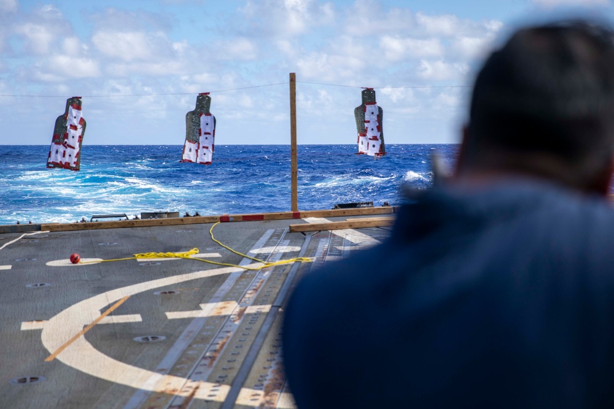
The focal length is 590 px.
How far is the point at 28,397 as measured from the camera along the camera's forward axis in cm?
415

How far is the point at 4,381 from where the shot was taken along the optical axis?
4.42 meters

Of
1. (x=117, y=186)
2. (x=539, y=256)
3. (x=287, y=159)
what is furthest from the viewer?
(x=287, y=159)

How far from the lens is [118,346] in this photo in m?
5.15

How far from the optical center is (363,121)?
14.0 metres

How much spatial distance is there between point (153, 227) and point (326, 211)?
357cm

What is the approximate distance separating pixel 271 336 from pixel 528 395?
4.65 m

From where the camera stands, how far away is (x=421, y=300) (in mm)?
796

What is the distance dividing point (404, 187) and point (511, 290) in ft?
0.82

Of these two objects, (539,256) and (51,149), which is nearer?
(539,256)

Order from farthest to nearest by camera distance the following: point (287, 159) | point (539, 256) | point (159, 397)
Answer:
1. point (287, 159)
2. point (159, 397)
3. point (539, 256)

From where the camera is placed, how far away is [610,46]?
0.86m

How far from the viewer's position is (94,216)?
1246 cm

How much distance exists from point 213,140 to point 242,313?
824 centimetres

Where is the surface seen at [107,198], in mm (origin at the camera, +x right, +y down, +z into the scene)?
(-12547, -385, 36812)

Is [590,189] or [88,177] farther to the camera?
[88,177]

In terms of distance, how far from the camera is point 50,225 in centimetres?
1127

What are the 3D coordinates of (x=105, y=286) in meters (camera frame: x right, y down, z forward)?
(-2.51, 1.02, 7.29)

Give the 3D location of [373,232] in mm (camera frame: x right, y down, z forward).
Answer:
(1178, 504, 10461)

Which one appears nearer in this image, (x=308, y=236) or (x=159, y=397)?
(x=159, y=397)

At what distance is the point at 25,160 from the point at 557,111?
8070 centimetres

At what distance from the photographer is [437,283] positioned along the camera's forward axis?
0.79m

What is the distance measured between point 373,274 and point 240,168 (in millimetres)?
60460
